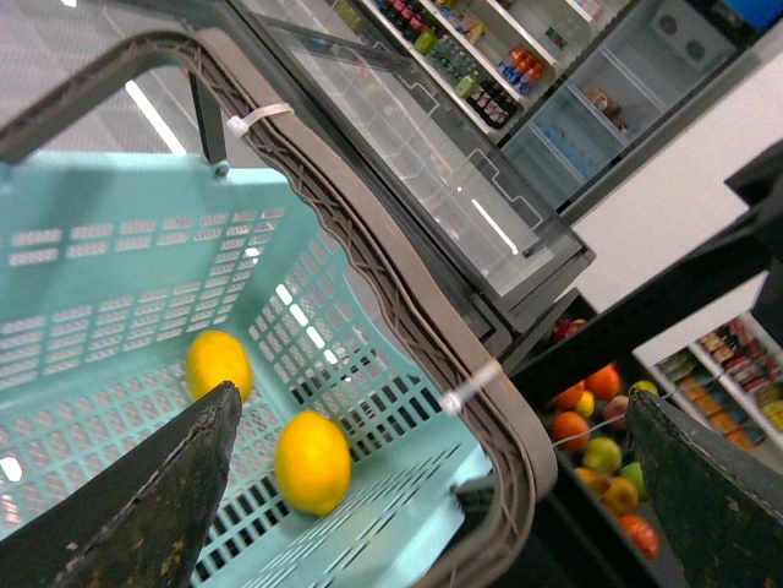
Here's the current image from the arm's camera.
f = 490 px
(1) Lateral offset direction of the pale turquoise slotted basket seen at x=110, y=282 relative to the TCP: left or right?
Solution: Left, that's it.
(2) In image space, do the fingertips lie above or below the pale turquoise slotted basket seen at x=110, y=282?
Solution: The fingertips appear below the pale turquoise slotted basket seen at x=110, y=282 in the 2D image.
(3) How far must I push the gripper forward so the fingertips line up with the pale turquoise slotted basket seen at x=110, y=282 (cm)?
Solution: 22.3 cm more.
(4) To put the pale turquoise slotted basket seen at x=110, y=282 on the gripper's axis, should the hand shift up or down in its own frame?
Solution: The gripper should go down.
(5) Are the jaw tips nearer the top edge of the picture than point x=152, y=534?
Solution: Yes.
